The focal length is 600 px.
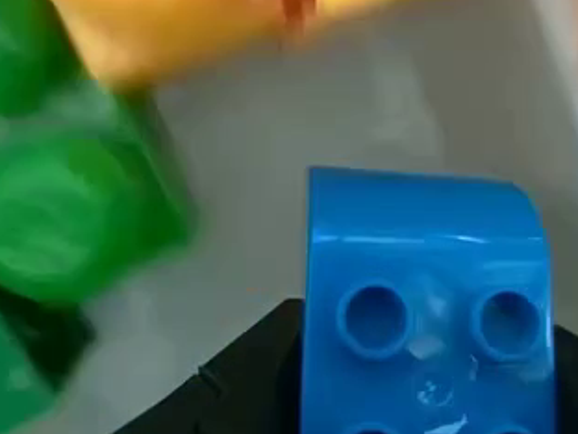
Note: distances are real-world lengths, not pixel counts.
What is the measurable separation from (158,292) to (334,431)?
0.073 m

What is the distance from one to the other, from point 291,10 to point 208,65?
0.166ft

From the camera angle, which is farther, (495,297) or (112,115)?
(112,115)

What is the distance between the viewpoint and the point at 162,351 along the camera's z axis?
13.8 centimetres

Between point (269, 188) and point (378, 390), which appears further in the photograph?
point (269, 188)

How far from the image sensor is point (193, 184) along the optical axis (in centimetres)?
13.5

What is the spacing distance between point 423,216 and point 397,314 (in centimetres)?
1.4

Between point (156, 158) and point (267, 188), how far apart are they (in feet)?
0.112

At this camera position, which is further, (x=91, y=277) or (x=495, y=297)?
(x=91, y=277)

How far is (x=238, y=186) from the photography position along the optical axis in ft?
0.445

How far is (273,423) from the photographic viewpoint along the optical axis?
0.231 feet

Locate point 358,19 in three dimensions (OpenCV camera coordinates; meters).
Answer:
(0.015, -0.044, 0.131)

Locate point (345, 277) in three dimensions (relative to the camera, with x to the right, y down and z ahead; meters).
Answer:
(0.007, 0.008, 0.076)

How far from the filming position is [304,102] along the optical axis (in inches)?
5.26

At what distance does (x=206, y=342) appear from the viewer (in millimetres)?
139

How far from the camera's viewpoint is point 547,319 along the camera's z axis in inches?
2.91

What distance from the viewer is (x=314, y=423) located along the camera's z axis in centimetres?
7.3
